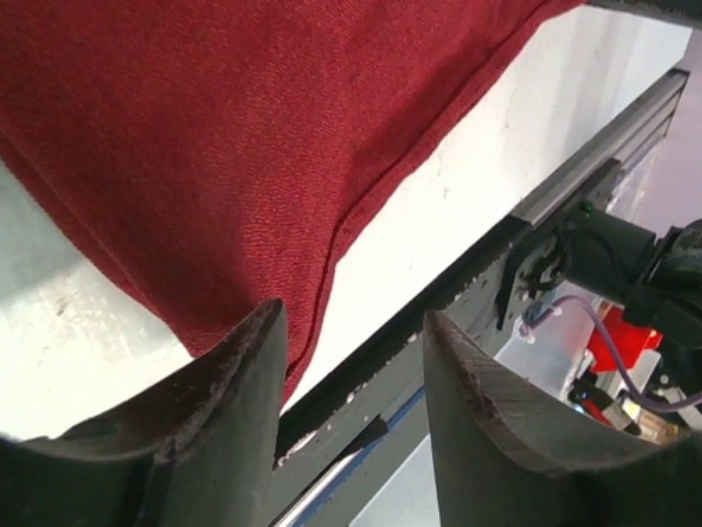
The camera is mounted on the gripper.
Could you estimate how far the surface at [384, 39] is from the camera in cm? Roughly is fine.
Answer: 20cm
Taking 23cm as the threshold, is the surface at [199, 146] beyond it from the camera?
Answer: Nope
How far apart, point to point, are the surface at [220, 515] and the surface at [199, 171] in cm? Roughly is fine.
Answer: 10cm
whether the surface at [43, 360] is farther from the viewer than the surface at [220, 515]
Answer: Yep
